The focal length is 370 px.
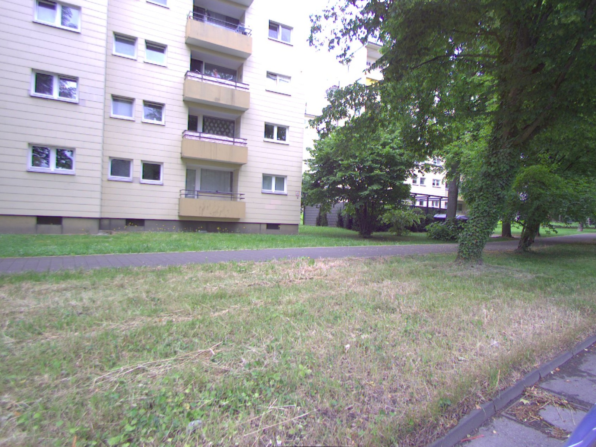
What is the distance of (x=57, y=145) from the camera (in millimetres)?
14229

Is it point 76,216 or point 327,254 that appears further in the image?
point 76,216

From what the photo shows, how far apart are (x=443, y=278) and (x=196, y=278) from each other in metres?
4.52

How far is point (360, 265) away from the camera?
893cm

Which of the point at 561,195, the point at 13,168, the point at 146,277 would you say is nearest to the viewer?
the point at 146,277

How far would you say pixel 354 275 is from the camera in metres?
7.00

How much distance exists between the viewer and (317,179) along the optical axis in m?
20.4

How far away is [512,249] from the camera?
573 inches

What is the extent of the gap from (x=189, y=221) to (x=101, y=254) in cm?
878

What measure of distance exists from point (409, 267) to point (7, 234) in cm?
1303

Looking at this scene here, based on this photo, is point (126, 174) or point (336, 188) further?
point (336, 188)

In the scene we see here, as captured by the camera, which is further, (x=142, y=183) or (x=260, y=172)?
(x=260, y=172)

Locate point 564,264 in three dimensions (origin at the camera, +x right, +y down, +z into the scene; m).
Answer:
(7.28, 1.07, 9.84)

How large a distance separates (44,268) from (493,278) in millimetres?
8349

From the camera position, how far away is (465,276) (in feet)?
23.9

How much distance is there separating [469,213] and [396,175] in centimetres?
852

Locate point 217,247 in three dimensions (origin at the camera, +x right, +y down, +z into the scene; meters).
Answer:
(-2.42, 0.70, 11.28)

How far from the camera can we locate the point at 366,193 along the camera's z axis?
16.9m

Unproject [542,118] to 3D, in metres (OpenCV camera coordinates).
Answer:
(4.79, -1.98, 7.05)

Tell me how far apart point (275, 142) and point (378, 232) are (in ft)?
27.3

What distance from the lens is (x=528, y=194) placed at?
35.0ft

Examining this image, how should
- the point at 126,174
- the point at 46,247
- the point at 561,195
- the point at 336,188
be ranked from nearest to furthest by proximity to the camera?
the point at 46,247, the point at 561,195, the point at 126,174, the point at 336,188

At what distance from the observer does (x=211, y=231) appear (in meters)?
18.4
